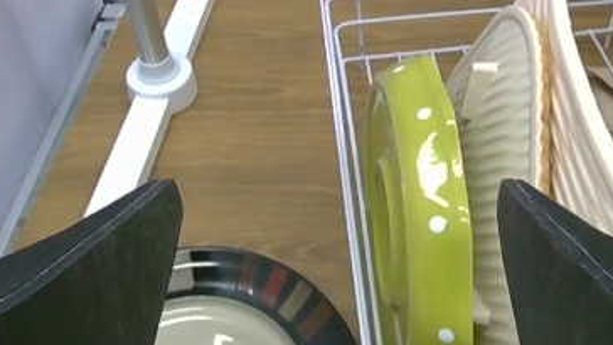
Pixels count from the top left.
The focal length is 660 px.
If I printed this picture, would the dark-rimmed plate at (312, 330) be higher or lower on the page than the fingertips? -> Lower.
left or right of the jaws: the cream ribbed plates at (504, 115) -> Right.
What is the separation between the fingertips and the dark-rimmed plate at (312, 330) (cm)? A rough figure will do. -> 30 cm.
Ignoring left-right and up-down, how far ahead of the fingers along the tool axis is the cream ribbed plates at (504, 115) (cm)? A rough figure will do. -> 12 cm.
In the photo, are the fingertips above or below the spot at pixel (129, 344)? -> Above.
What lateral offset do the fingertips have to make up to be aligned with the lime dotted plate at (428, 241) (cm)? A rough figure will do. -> Right by 3 cm.
